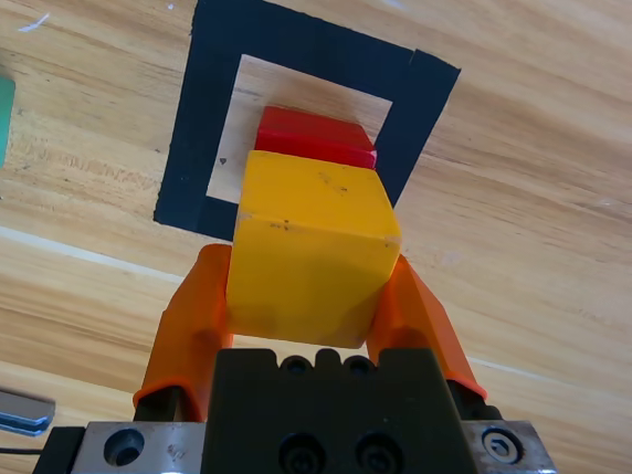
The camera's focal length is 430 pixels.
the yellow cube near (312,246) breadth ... 41 millimetres
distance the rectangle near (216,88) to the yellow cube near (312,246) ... 95 millimetres
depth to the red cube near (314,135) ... 147 millimetres
